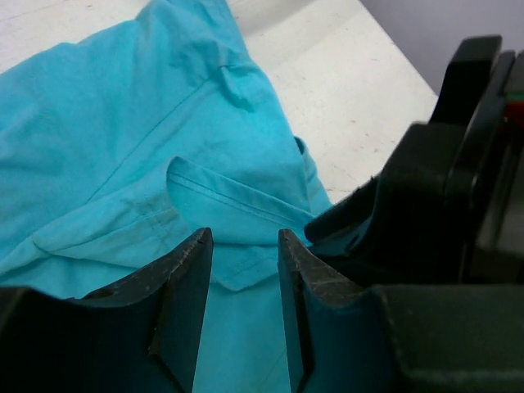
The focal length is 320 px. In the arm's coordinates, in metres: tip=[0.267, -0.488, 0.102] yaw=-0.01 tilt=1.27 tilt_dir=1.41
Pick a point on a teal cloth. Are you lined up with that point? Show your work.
Teal cloth: at (146, 134)
Spot straight below the gripper: (244, 235)
Error right in the picture ≈ -0.043 m
Error up in the picture ≈ 0.085 m
Picture right, in the arm's axes = (cos(yaw), sin(yaw)) = (cos(-0.01), sin(-0.01)) = (1.000, -0.010)
Picture up, in the arm's axes = (-sin(yaw), cos(yaw)) = (0.010, 1.000)
Move = error right · picture right + error up · picture up = -0.043 · (1.000, -0.010) + 0.085 · (0.010, 1.000) = (-0.042, 0.085) m
Target = tip + move = (0.267, -0.488) + (-0.042, 0.085) = (0.225, -0.403) m
Length of the move = √((-0.042)² + 0.085²) = 0.095 m
Lined up (within 0.02 m)? 0.095 ≥ 0.02, so no
